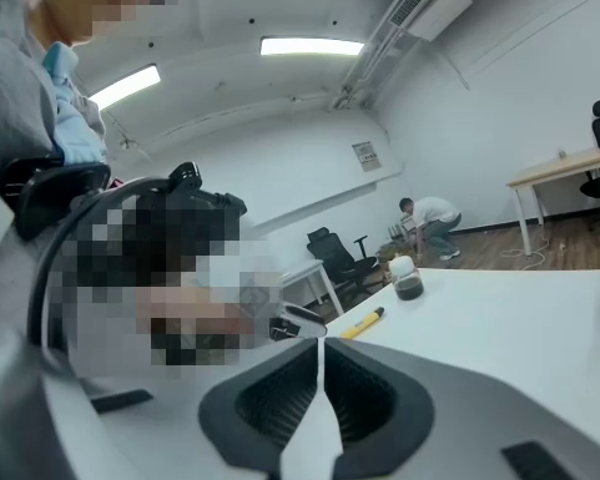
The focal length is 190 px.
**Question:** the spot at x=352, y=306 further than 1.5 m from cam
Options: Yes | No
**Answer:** Yes

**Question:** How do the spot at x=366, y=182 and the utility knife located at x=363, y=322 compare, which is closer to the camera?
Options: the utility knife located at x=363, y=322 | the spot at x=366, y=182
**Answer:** the utility knife located at x=363, y=322

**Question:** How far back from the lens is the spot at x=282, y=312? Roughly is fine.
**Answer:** 0.3 m

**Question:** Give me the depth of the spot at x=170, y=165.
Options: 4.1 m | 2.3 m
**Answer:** 2.3 m

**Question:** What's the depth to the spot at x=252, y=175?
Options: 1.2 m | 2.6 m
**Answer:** 2.6 m

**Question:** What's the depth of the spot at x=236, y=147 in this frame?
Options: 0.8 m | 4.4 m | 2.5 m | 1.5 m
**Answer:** 2.5 m

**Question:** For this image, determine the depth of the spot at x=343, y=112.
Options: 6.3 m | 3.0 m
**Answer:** 3.0 m

